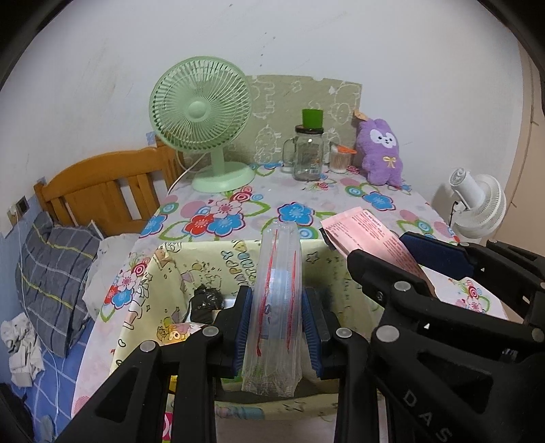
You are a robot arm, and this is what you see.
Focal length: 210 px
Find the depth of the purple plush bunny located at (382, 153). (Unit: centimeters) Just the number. 49.3
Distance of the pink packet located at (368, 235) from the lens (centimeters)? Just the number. 12.7
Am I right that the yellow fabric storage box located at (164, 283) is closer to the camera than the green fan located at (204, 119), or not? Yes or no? Yes.
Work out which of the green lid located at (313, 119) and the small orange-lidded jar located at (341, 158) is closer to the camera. green lid
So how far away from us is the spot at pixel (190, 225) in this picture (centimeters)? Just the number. 38.9
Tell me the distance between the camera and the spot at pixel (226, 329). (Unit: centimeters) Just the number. 7.9
